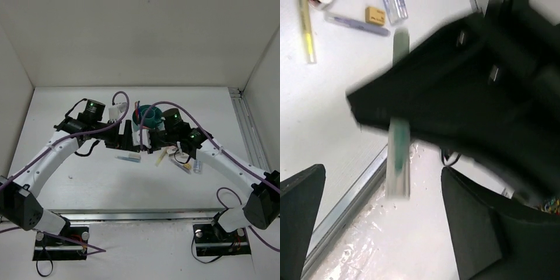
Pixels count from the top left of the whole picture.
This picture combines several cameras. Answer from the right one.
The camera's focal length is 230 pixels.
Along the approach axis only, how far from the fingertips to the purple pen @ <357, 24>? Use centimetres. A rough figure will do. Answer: 29cm in the pointing direction.
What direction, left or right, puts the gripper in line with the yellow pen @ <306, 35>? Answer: Hmm, left.
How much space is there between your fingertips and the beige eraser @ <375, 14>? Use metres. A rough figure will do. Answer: About 0.32m.
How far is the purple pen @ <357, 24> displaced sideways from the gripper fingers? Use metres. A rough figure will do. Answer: About 0.05m to the left, I think.
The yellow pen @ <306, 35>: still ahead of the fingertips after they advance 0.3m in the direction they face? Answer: No.
